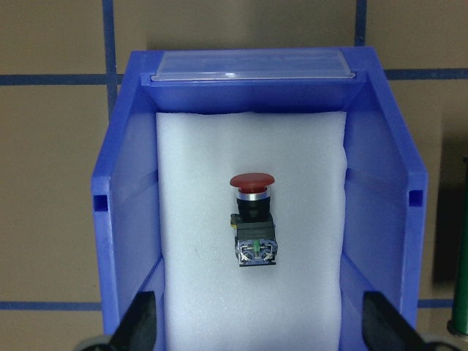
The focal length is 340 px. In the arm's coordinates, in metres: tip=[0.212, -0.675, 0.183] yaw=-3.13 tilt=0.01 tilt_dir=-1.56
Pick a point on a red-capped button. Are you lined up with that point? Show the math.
Red-capped button: at (251, 183)
Going straight down, the gripper lands at: (251, 228)
Offset right in the picture ≈ 0.000 m
Offset up in the picture ≈ 0.040 m
Picture right, in the arm's axes = (cos(yaw), sin(yaw)) = (cos(-3.13), sin(-3.13)) = (-1.000, -0.012)
Picture up, in the arm's axes = (-sin(yaw), cos(yaw)) = (0.012, -1.000)
Move = offset right × picture right + offset up × picture up = 0.000 × (-1.000, -0.012) + 0.040 × (0.012, -1.000) = (0.000, -0.040) m
Goal = tip + move = (0.212, -0.675) + (0.000, -0.040) = (0.212, -0.715) m
Length of the move = √(0.000² + (-0.040)²) = 0.040 m
Lined up (within 0.02 m)? 0.040 ≥ 0.02, so no
